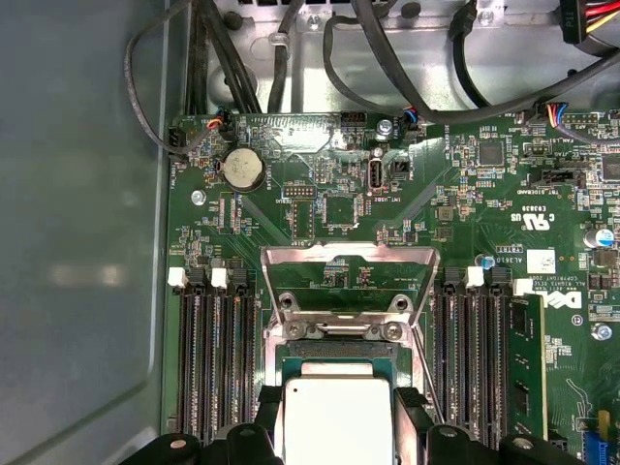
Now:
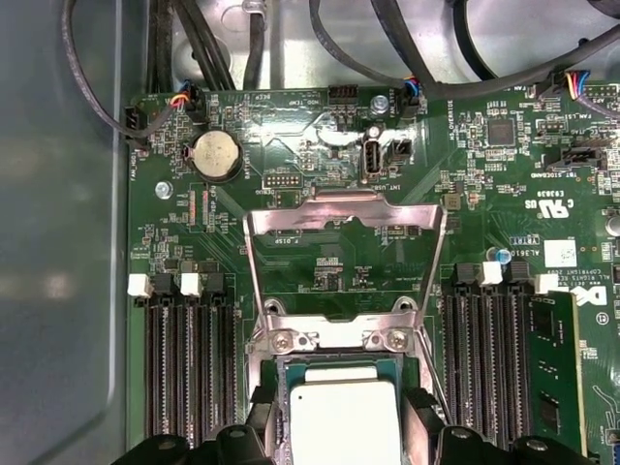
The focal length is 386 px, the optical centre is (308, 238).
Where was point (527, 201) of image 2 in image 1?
[513, 215]
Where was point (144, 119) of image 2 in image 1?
[184, 137]
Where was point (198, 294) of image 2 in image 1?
[225, 286]
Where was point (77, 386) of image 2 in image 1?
[126, 356]
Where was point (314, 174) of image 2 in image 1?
[326, 187]
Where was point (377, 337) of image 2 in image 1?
[376, 329]
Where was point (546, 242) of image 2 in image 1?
[529, 251]
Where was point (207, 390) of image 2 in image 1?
[230, 368]
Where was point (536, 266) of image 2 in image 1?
[518, 272]
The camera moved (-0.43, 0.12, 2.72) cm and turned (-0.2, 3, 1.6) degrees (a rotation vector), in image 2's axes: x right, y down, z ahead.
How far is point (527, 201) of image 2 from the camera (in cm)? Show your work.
Match in image 1: (513, 215)
Lens distortion: small
Corrected for the turn = (513, 215) rotated by (0.2, -3, -1.6) degrees = (487, 209)
Disparity in x = 487 - 527 = -40 px
Pixels from centre = 487 - 308 = 179 px
Depth = (focal length * move right - pixels from centre * move ahead) / disparity = (386 * (-0.43) - 179 * 2.72) / (-40) = (-165.98 - 486.88) / (-40) = -652.86 / (-40) = 16.3 cm
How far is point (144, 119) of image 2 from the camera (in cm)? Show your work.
Match in image 1: (184, 137)
Lens distortion: small
Corrected for the turn = (184, 137) rotated by (0.2, -3, -1.6) degrees = (158, 138)
Disparity in y = 138 - 119 = 19 px
Pixels from centre = 138 - 238 = -100 px
Depth = (focal length * move down - pixels from centre * move ahead) / disparity = (386 * 0.12 - (-100) * 2.72) / 19 = (46.32 - (-272)) / 19 = 318.32 / 19 = 16.8 cm
